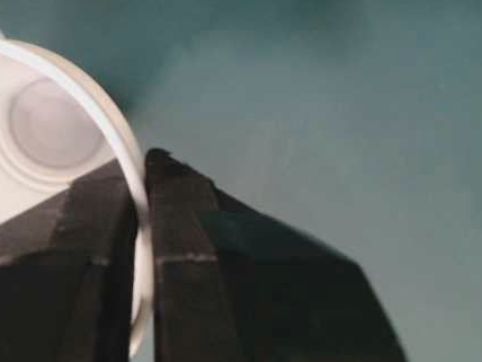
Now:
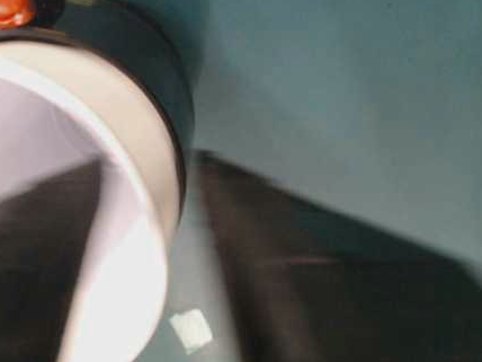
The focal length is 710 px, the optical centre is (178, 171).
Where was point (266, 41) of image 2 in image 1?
out of view
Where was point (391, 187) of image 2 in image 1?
out of view
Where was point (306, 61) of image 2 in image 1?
out of view
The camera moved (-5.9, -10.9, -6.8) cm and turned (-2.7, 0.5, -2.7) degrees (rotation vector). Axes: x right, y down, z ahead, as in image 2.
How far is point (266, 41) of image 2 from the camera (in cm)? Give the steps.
Same point in image 1: out of view, so can't triangulate
Depth by eye ≈ 21.6 cm
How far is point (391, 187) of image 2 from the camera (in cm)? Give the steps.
Same point in image 1: out of view, so can't triangulate
Depth by eye ≈ 23.1 cm
